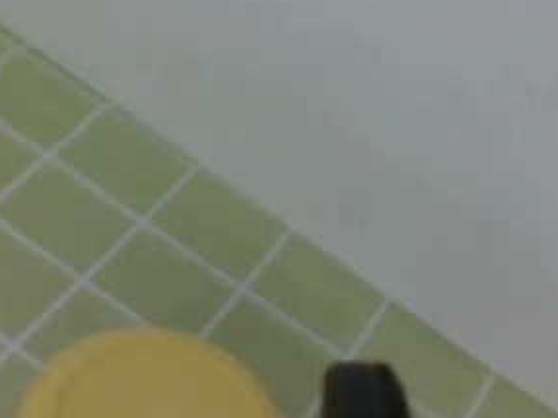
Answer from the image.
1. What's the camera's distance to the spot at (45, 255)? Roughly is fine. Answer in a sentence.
The camera's distance to the spot at (45, 255) comes out to 47 cm.
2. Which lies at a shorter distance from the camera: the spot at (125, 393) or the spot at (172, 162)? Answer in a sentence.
Comparing how far the spot at (125, 393) and the spot at (172, 162) are from the camera, the nearer is the spot at (125, 393).
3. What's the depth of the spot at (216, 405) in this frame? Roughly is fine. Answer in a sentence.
The distance from the camera to the spot at (216, 405) is 26 cm.
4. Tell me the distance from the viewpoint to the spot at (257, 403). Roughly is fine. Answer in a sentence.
The spot at (257, 403) appears at a camera distance of 27 cm.
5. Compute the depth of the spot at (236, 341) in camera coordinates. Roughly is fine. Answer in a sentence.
The spot at (236, 341) has a depth from the camera of 47 cm.
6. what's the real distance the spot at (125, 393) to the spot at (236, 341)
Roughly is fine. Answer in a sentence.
The spot at (125, 393) and the spot at (236, 341) sit about 21 cm from each other.
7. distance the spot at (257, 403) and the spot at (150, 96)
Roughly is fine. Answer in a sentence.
A string stretched from the spot at (257, 403) to the spot at (150, 96) would measure 26 cm.
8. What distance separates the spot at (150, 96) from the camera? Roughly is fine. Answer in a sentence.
From where the picture was taken, the spot at (150, 96) is about 51 cm away.
